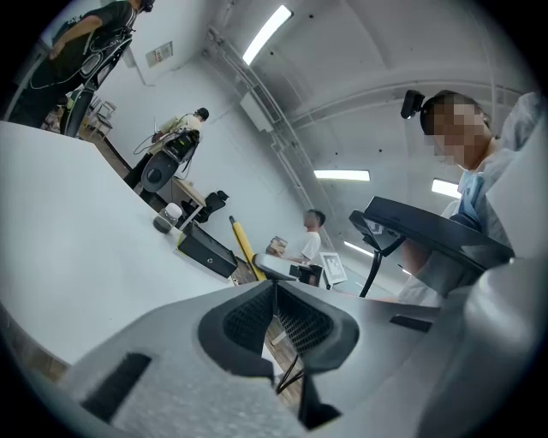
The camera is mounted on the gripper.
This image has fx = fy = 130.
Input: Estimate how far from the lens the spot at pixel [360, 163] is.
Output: 2.46 m
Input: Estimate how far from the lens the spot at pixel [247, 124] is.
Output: 2.77 m
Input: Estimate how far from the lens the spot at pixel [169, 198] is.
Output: 2.34 m
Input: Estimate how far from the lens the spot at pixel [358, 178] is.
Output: 1.98 m
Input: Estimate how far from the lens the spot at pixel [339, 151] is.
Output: 2.65 m
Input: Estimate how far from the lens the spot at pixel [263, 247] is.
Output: 3.88 m
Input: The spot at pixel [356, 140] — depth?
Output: 2.13 m
